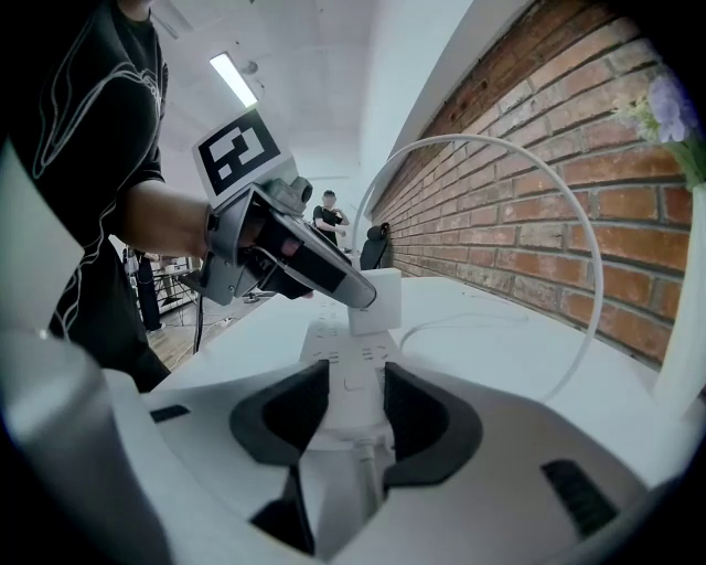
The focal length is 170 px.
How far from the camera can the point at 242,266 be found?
0.415 feet

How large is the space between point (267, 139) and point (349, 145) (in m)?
3.37

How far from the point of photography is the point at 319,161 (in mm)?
2529

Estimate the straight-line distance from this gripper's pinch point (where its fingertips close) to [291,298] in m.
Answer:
0.11

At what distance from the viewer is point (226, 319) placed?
2097 mm

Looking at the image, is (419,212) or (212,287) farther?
(419,212)

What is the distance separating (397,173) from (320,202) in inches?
73.81

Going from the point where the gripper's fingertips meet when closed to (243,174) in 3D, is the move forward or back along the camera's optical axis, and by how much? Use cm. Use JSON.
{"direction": "back", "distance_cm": 2.1}

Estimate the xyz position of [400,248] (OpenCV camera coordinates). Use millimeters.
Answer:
(359, -250, 1218)

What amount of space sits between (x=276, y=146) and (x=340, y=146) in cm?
336.0

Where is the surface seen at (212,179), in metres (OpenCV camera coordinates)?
(-0.098, -0.071, 0.083)

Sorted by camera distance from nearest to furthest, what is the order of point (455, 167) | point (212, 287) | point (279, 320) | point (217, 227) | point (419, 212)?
1. point (217, 227)
2. point (212, 287)
3. point (279, 320)
4. point (455, 167)
5. point (419, 212)

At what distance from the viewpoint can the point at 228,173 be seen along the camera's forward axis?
0.274ft

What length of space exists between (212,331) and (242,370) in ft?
8.09

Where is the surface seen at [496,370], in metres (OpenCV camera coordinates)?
(0.153, 0.095, 0.132)

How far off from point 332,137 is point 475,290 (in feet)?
11.19

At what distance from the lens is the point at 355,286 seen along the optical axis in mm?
135

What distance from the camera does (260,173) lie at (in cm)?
8.8

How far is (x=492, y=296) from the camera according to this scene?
0.36 meters

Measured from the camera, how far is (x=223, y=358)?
168 mm

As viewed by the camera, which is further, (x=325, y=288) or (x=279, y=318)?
(x=279, y=318)

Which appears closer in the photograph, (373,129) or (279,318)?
(279,318)

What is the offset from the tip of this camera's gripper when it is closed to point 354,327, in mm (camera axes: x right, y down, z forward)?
(8, -9, 50)

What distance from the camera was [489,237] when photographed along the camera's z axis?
0.38m

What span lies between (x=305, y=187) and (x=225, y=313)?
9.984 feet

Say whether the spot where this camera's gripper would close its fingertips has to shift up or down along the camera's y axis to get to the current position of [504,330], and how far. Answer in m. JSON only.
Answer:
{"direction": "down", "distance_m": 0.024}

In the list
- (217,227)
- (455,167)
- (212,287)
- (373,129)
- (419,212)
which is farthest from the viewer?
(373,129)
